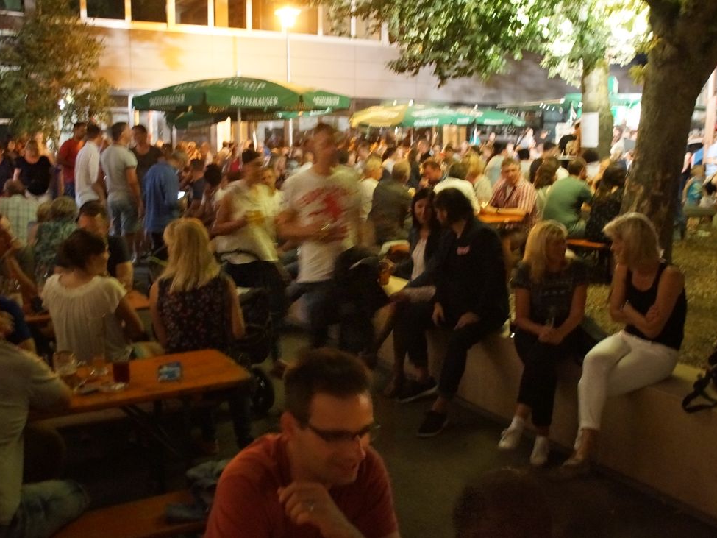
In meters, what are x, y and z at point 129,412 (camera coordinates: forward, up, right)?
(4.30, -0.77, -1.23)

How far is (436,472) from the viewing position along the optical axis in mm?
4764

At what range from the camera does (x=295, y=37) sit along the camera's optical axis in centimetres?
2384

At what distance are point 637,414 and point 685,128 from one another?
3.55m

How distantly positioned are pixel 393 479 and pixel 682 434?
162 cm

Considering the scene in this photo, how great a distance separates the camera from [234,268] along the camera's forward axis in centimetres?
682

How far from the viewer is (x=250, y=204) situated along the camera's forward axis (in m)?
6.80

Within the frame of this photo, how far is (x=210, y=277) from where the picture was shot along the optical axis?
482 centimetres

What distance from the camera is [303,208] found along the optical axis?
5305mm

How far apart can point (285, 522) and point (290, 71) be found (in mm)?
22951

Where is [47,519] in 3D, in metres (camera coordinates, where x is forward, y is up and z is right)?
(3.03, -0.95, -1.18)

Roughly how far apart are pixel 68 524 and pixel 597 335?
3.33 metres

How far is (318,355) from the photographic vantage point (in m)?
2.02

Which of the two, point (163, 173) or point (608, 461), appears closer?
point (608, 461)

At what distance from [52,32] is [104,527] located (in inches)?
657

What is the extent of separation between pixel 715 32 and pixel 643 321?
11.4 ft

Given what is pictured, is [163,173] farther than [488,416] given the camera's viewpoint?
Yes

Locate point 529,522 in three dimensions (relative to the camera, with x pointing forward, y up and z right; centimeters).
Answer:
(156, -50, 33)

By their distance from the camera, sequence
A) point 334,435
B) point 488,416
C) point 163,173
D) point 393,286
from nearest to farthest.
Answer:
point 334,435 < point 488,416 < point 393,286 < point 163,173

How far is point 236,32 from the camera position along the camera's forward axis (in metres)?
23.1

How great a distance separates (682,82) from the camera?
684 centimetres

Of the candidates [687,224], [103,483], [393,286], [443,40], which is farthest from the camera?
[687,224]
